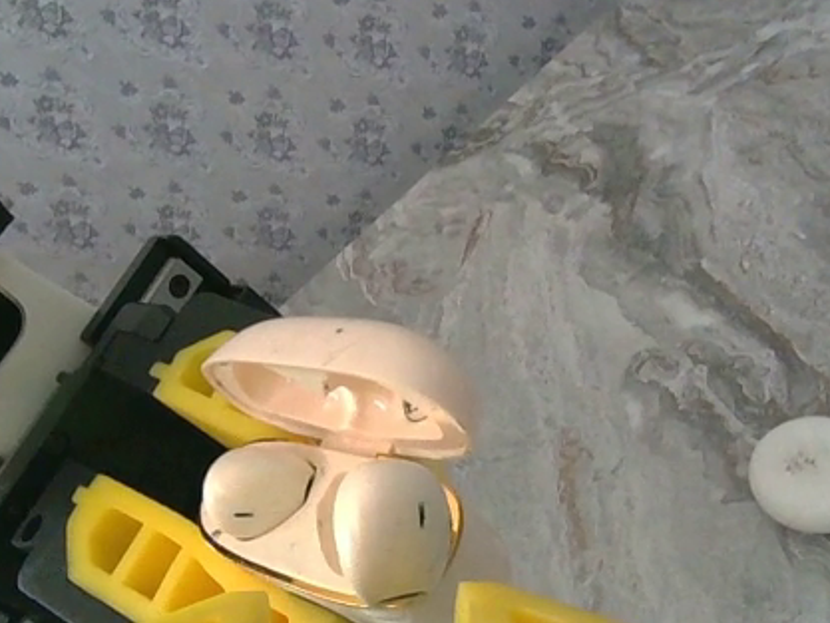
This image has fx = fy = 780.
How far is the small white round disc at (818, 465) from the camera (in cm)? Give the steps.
True span ≈ 4.8 cm
Endpoints: (818, 416), (818, 532)
Span in pixels = 532 - 416 = 116 px
Distance from the camera = focal length × true span / span in pixels = 780 × 4.8 / 116 = 32.3 cm
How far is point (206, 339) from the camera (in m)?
0.17
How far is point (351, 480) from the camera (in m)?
0.12
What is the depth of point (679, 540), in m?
0.35
